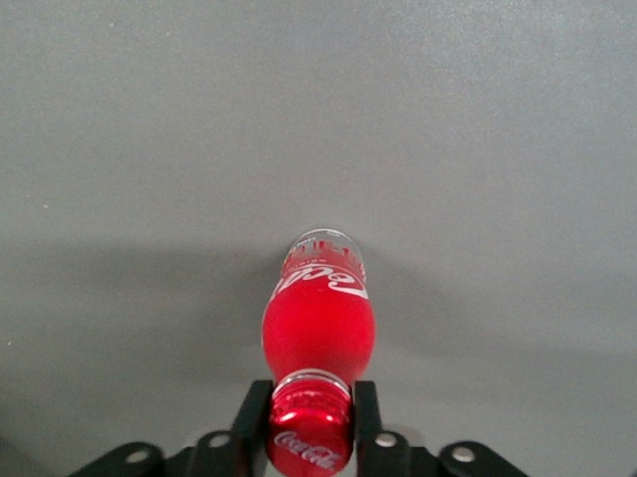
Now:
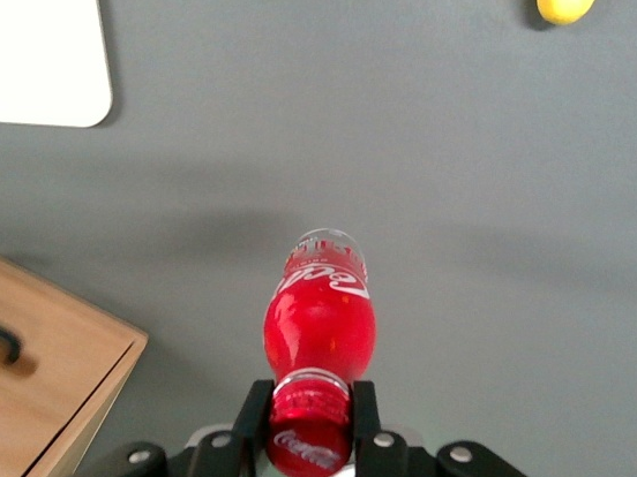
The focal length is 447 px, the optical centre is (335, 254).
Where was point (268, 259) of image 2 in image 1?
[192, 289]
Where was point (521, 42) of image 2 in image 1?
out of view
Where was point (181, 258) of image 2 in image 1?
[42, 289]
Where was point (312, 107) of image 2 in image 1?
[260, 7]
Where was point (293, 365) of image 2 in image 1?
moved
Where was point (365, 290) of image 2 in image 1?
moved
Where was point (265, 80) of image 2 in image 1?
out of view
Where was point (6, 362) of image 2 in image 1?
out of view
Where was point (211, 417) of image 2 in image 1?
out of view
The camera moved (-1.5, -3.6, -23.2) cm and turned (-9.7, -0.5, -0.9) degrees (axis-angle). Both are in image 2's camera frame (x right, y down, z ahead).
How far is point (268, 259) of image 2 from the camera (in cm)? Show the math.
In image 1: (192, 289)
Lens distortion: small
Corrected for the turn = (192, 289) rotated by (9.7, 0.5, 0.9) degrees = (196, 211)
Parallax in x = 196 - 268 = -72 px
Pixels from centre = 196 - 335 = -139 px
Depth = (focal length · move right - pixels from centre · move ahead) / parallax = (447 · (-1.5) - (-139) · (-23.2)) / (-72) = (-670.5 - 3224.8) / (-72) = -3895.3 / (-72) = 54.1 cm
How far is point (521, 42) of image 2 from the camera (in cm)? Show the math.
In image 1: out of view, so can't triangulate
Estimated depth ≈ 43.6 cm
